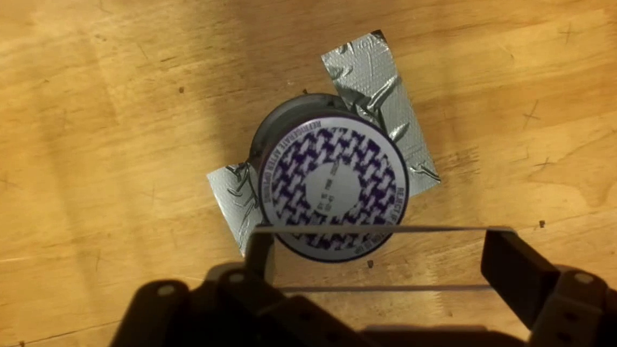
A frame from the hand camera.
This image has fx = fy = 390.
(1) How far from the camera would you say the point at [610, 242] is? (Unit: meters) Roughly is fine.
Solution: Roughly 0.31 m from the viewpoint.
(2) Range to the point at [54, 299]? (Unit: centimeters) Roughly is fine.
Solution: That's 31 cm.
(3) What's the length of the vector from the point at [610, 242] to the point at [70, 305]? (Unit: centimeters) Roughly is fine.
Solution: It's about 43 cm.
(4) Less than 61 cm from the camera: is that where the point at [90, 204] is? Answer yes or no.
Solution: Yes.
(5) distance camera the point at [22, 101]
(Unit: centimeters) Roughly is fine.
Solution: Close to 29 cm.
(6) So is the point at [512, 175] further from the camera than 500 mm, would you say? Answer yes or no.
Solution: No.
